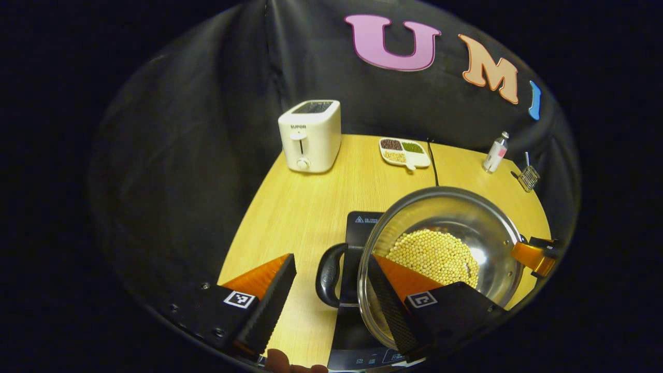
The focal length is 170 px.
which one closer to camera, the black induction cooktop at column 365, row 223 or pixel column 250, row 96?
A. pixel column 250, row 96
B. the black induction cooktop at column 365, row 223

B.

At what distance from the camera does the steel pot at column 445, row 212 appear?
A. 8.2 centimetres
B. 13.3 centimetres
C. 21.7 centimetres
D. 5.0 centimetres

C.

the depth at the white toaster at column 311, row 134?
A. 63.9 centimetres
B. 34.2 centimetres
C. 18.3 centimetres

B.

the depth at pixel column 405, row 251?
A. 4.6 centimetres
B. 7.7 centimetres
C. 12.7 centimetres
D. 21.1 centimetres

D.

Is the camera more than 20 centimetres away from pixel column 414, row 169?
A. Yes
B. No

A.

